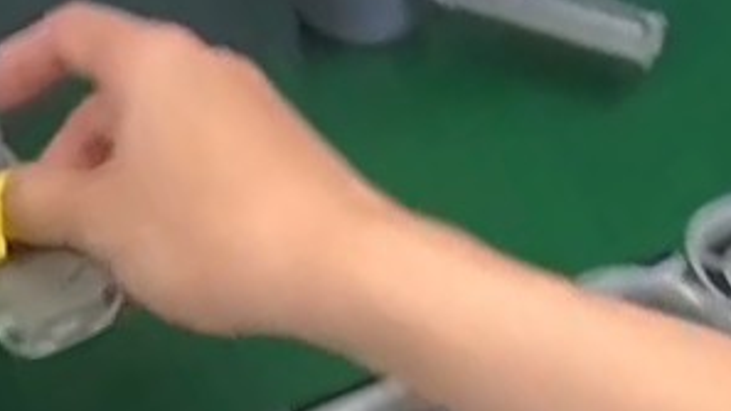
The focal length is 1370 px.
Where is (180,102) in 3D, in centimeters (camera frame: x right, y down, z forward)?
(-4.5, -2.5, 33.8)

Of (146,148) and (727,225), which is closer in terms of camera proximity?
(146,148)

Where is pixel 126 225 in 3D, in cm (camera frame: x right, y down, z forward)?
(-5.8, 0.5, 34.0)

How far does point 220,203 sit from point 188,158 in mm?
15

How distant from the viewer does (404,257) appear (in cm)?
30.0

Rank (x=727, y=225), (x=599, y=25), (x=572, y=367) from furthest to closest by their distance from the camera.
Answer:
1. (x=599, y=25)
2. (x=727, y=225)
3. (x=572, y=367)

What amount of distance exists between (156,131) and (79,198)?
31 mm

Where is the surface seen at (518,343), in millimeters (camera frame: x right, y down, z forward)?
(31, 28, 280)

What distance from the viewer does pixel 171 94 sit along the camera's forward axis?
340 millimetres

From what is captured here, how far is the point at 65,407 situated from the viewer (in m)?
0.540

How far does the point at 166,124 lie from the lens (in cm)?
33.6

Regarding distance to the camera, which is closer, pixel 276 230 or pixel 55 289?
pixel 276 230

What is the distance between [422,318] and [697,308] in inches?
4.95

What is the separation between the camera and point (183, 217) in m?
0.329

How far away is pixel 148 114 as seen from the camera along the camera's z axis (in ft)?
1.118

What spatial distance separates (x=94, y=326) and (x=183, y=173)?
2.04 inches

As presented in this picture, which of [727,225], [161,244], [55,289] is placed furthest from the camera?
[727,225]

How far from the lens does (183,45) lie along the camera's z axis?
13.91 inches

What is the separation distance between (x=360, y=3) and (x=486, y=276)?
303 mm

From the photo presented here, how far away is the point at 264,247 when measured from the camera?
1.039ft

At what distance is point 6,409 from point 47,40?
20.3 cm

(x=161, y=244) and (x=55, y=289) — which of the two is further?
(x=55, y=289)

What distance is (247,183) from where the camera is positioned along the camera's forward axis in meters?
0.323
